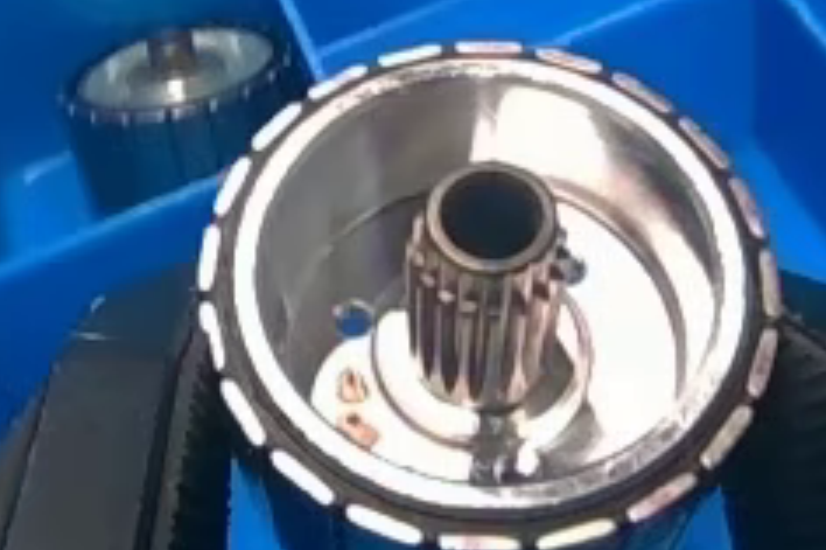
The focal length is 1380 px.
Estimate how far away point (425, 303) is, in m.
0.085
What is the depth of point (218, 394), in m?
0.085
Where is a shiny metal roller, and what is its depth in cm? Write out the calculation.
Position in the image: (488, 334)
Opposite edges: (234, 414), (768, 257)
Span in the image = √((768 - 234)² + (414 - 257)²) = 557 px
Physical span ≈ 3.5 cm
Depth = focal length · physical span / span in the image = 1380 · 3.5 / 557 = 8.7 cm
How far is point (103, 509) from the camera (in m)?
0.070
